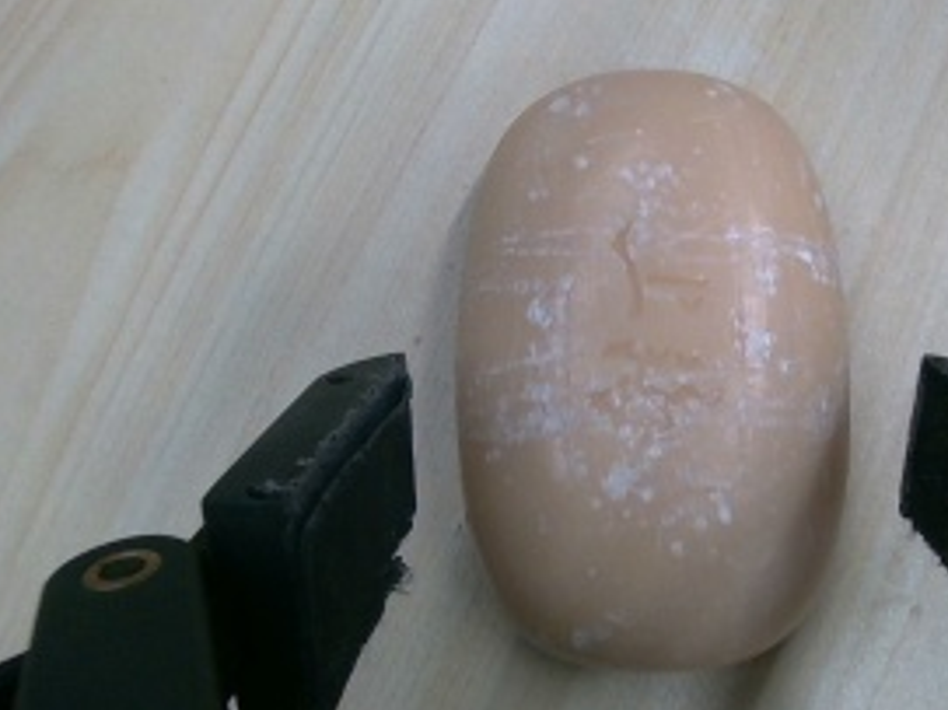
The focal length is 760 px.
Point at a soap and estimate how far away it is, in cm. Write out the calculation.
Position in the image: (652, 358)
Endpoints: (652, 71), (652, 669)
Span in pixels = 669 - 71 = 598 px
True span ≈ 8.8 cm
Distance = focal length · true span / span in pixels = 760 · 8.8 / 598 = 11.2 cm
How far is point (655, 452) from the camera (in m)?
0.100
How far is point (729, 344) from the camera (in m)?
0.103
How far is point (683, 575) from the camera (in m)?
0.099
